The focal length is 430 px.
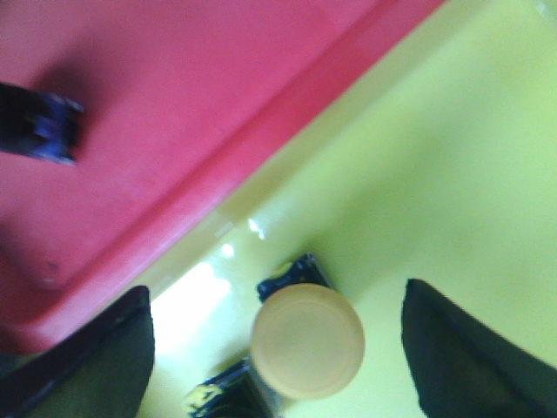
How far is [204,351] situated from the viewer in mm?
222

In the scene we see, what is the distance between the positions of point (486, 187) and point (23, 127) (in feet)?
0.69

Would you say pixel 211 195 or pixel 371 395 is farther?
pixel 371 395

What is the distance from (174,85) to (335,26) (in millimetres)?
87

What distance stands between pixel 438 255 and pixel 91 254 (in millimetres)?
176

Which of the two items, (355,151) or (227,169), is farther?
(355,151)

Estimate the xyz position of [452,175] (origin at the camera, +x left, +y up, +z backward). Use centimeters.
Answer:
(-8.7, 1.2, -21.2)

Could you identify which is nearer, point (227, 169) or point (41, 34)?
point (227, 169)

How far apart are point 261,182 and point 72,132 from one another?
9.6 cm

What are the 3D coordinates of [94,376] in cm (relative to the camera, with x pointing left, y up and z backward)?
(3.3, -3.3, -8.0)

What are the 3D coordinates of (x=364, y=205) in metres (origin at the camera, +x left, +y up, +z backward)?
(-0.044, -0.003, -0.215)

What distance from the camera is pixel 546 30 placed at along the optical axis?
20.8 cm

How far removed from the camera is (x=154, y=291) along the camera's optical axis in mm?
216

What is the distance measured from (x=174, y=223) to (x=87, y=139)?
7.4cm

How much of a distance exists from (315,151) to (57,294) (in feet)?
0.48

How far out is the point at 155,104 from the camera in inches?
8.76

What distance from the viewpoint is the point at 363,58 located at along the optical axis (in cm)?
18.7

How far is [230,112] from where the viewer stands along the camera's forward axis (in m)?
0.22

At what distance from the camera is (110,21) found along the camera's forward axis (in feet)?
0.73

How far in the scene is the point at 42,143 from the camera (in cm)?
19.3

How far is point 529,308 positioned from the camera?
210 millimetres
